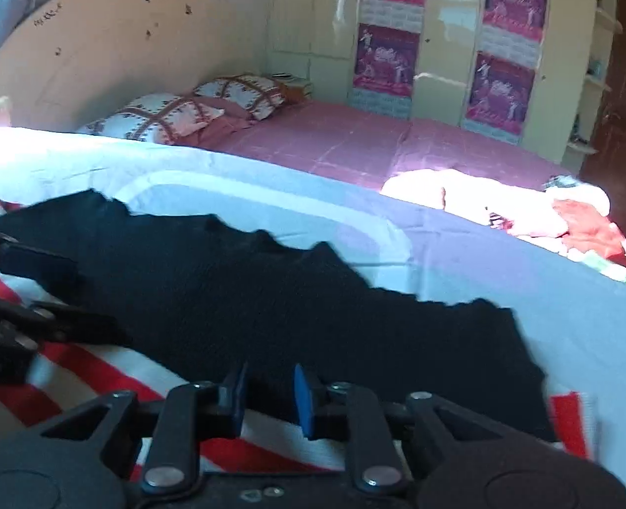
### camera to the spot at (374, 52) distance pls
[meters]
About 2.03 m.

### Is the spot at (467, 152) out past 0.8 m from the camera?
Yep.

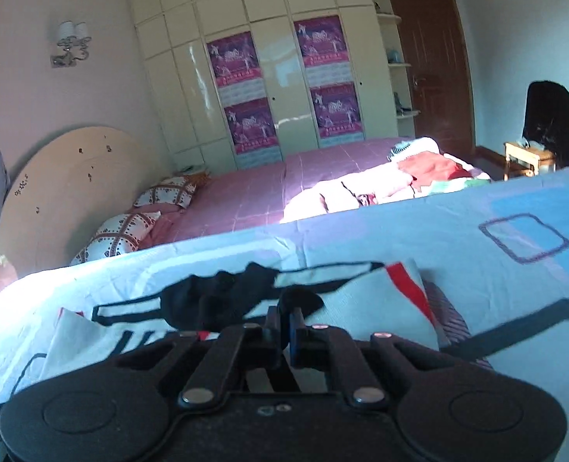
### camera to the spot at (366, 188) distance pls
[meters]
About 1.11 m.

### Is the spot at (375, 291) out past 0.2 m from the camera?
Yep.

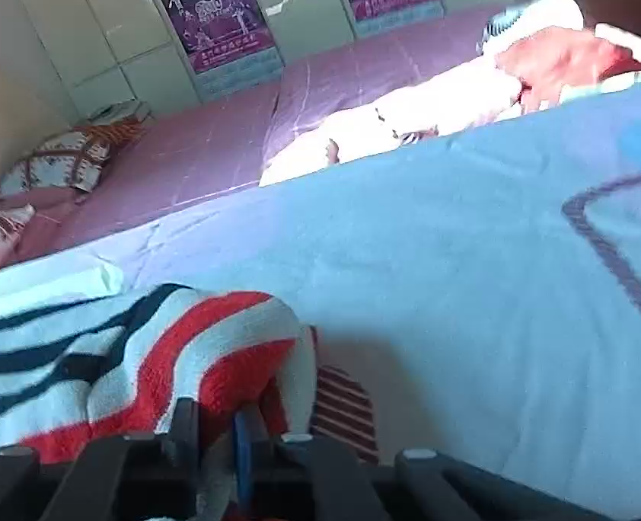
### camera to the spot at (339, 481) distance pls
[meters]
About 0.08 m.

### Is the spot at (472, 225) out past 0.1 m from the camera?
Yep.

